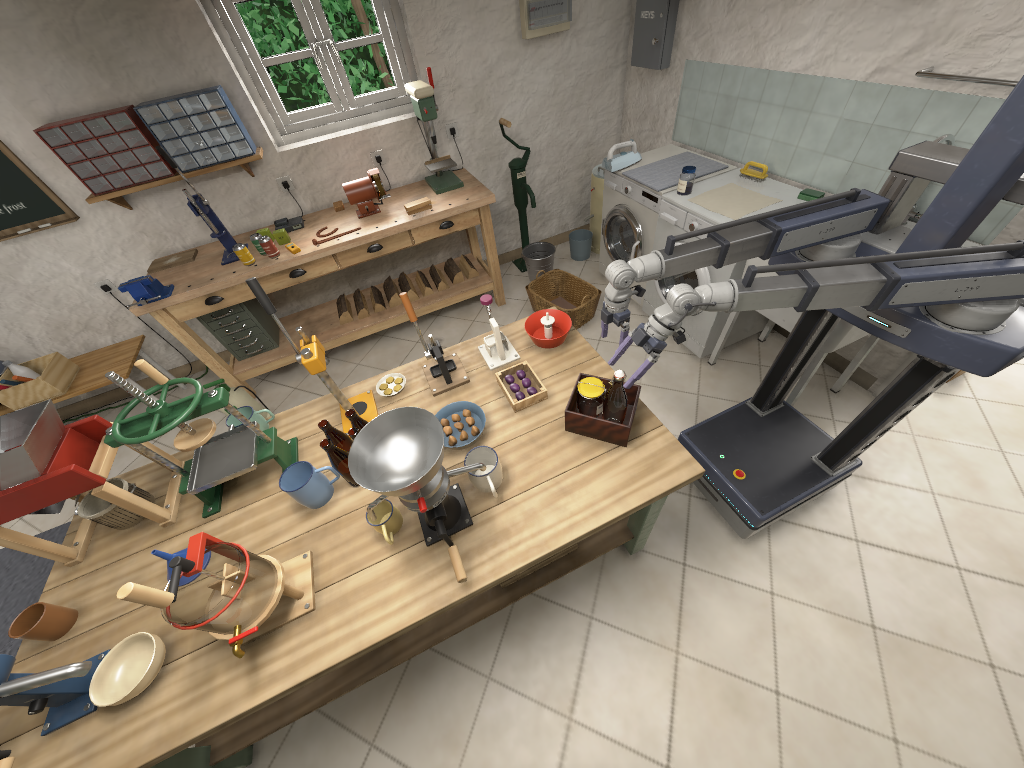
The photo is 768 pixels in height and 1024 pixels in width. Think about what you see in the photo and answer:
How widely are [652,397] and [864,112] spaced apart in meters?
1.595

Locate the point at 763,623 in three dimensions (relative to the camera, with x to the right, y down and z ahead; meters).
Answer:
(0.998, 0.950, 1.442)

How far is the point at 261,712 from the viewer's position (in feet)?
4.205

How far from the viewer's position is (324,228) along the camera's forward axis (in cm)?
230.3

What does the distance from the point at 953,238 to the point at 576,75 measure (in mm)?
2657

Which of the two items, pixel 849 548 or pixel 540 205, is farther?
pixel 540 205

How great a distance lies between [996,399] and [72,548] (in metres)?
4.017

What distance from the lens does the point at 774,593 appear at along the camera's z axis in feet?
4.927

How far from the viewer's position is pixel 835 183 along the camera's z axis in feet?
5.980

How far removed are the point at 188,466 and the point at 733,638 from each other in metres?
2.045

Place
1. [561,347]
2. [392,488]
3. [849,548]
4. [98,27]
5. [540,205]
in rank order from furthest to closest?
[540,205], [98,27], [849,548], [561,347], [392,488]

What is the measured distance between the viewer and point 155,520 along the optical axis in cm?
112.7

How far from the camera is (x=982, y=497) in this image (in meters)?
1.636

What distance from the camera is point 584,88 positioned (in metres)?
2.722

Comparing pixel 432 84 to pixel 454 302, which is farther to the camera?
pixel 454 302

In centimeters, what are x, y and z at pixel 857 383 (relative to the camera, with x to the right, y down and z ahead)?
(199.3, -0.3, 209.6)

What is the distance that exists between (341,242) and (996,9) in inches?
111.76

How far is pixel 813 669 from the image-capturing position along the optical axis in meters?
1.337

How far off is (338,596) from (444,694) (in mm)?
828

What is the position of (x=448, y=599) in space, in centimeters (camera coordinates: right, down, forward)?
(-16.1, 54.6, 92.1)

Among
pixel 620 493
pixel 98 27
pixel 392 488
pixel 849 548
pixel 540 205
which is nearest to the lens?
pixel 392 488

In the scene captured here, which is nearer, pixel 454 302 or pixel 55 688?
pixel 55 688

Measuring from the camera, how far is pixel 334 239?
7.211ft
